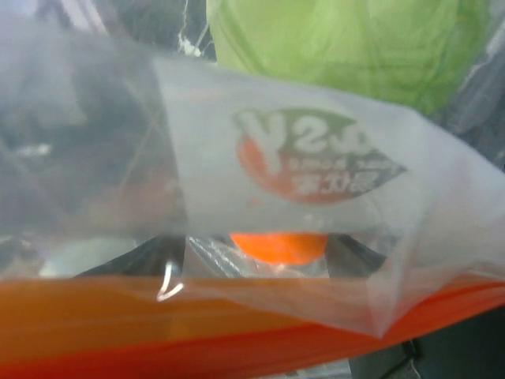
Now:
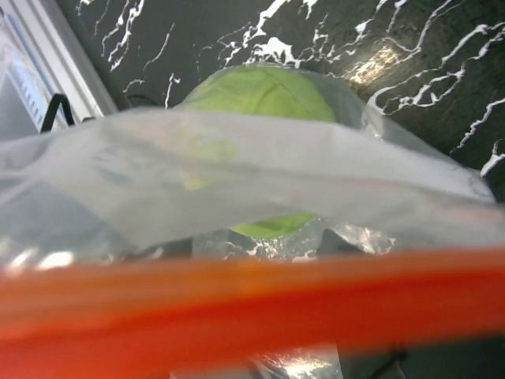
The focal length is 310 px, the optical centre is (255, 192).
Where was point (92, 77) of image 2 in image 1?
out of view
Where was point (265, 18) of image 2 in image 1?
out of view
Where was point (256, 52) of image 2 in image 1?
out of view
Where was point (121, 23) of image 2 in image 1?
out of view
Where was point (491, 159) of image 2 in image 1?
out of view
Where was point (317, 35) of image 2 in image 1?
out of view
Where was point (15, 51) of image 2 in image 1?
out of view
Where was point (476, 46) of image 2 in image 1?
out of view
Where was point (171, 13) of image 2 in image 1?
out of view
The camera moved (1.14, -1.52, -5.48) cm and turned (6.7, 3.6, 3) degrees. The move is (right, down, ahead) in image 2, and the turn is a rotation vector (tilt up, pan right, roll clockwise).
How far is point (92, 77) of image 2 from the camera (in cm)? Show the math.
Same point in image 1: out of view, so can't triangulate
Depth by eye ≈ 32.6 cm
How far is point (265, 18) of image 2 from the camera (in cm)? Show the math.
Same point in image 1: out of view, so can't triangulate
Depth by eye ≈ 21.0 cm
